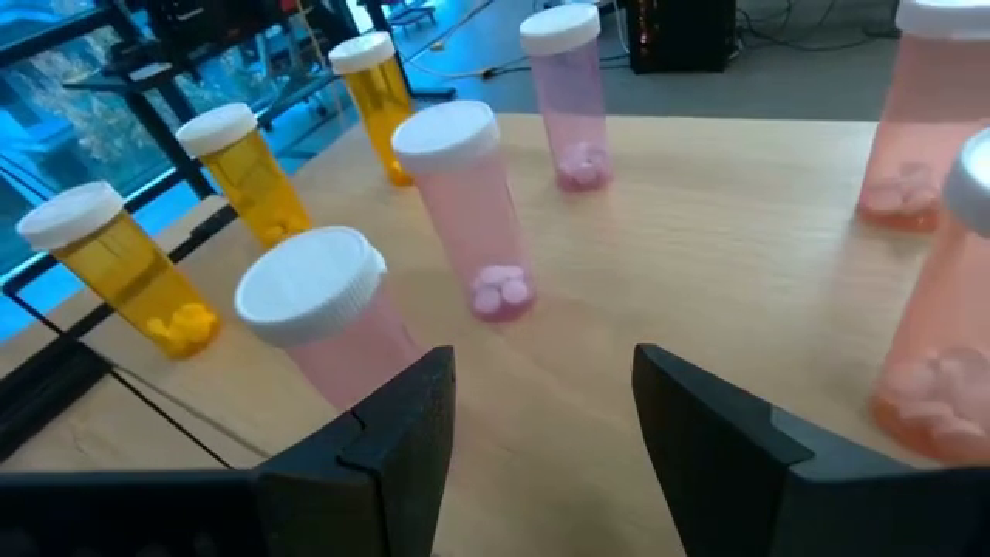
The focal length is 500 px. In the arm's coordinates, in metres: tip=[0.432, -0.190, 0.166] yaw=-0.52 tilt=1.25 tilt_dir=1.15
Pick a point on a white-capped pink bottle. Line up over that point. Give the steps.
White-capped pink bottle: pixel (559, 31)
Going straight down, the gripper lands at: (574, 425)
Offset right in the image ≈ 0.017 m, ignoring height (the point only appears left of the landing spot because of the viewpoint)
Offset up in the image ≈ 0.099 m
Image right, in the arm's axes = (cos(yaw), sin(yaw)) = (cos(-0.52), sin(-0.52)) = (0.868, -0.497)
Image up, in the arm's axes = (-sin(yaw), cos(yaw)) = (0.497, 0.868)
Move = offset right × image right + offset up × image up = 0.017 × (0.868, -0.497) + 0.099 × (0.497, 0.868) = (0.064, 0.077) m
New position = tip + move = (0.432, -0.190) + (0.064, 0.077) = (0.496, -0.113) m
Distance to move = √(0.064² + 0.077²) = 0.100 m
Lined up to begin with (within 0.02 m)? 0.100 ≥ 0.02, so no
